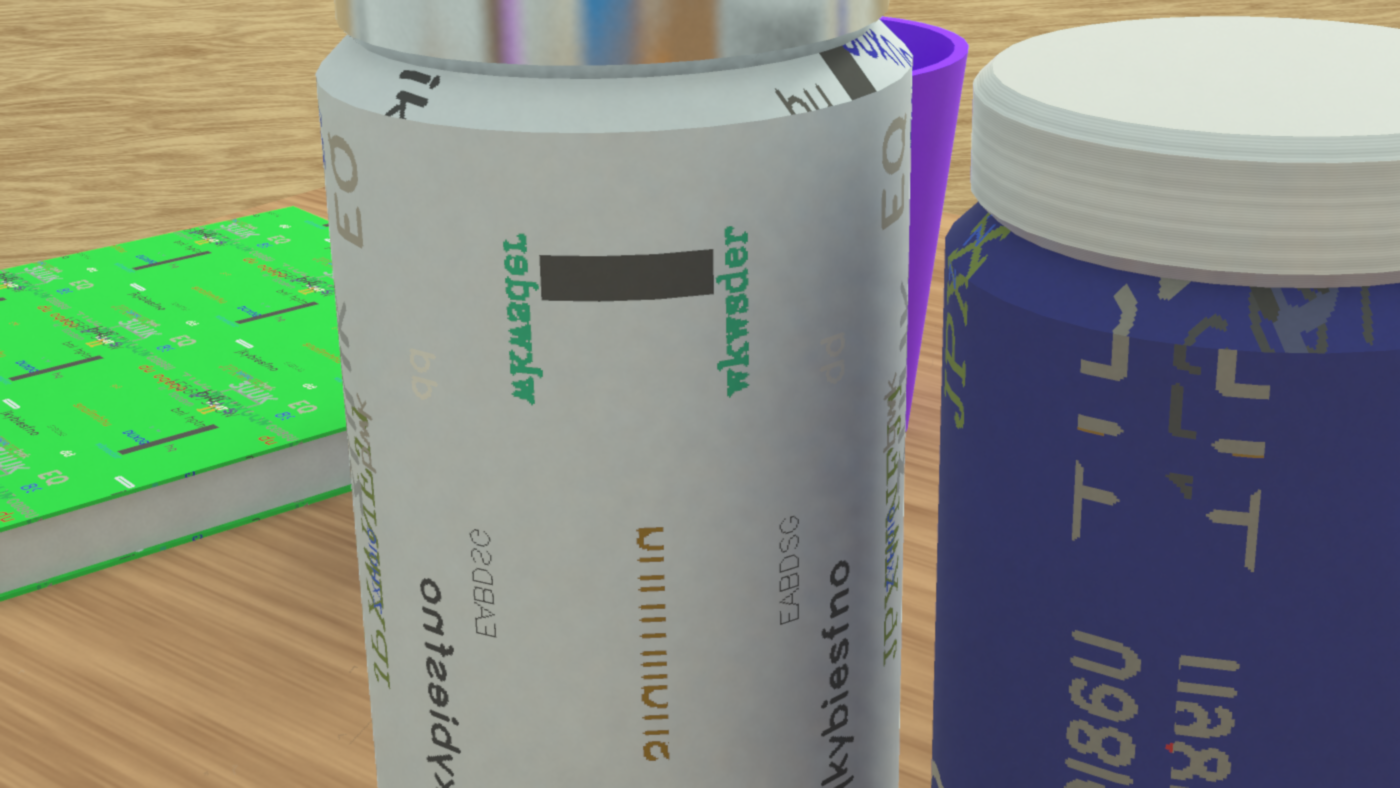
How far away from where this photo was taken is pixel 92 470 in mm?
433

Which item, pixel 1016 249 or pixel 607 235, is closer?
pixel 1016 249

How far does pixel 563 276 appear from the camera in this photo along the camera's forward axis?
242mm

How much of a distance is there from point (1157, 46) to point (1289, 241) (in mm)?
44

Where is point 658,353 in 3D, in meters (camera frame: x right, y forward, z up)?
(-0.005, 0.245, 0.005)

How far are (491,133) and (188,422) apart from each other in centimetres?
23.9

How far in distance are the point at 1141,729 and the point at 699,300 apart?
0.07m

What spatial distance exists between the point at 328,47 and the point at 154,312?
274.8 centimetres

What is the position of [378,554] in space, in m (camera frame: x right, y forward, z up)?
(-0.042, 0.274, -0.021)

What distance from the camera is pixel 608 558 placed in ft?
0.83

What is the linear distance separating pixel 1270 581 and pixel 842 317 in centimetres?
6.8

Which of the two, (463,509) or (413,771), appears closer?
(463,509)

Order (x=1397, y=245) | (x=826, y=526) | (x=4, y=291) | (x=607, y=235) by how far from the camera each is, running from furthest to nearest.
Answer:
(x=4, y=291)
(x=826, y=526)
(x=607, y=235)
(x=1397, y=245)

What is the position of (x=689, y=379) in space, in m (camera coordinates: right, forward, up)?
(-0.001, 0.247, 0.002)

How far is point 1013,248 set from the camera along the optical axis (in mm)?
219

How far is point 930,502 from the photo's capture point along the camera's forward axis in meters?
0.45

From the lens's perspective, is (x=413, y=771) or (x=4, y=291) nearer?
(x=413, y=771)

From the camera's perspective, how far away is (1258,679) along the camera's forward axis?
21.2cm

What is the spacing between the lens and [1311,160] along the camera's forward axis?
7.68 inches

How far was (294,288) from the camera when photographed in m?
0.54

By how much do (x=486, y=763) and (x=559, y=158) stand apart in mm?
83

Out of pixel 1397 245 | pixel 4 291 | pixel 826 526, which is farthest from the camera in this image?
pixel 4 291

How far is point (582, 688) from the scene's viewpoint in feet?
0.86
